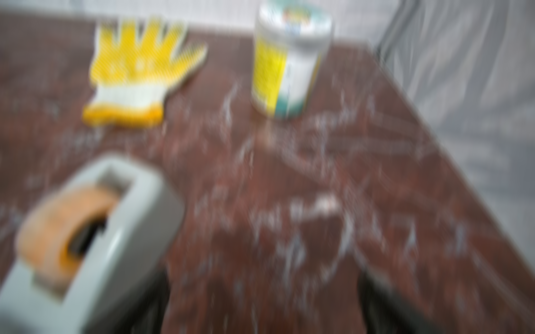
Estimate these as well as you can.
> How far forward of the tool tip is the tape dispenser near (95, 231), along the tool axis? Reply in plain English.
The forward distance from the fingertips along the gripper's axis to the tape dispenser near (95, 231) is 0.5 in.
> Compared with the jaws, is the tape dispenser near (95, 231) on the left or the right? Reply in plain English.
The side of the gripper that the tape dispenser near (95, 231) is on is the left.
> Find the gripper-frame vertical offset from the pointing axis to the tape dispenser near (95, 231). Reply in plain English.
To line the gripper up with the tape dispenser near (95, 231) in its own frame, it must move 0.6 in up.
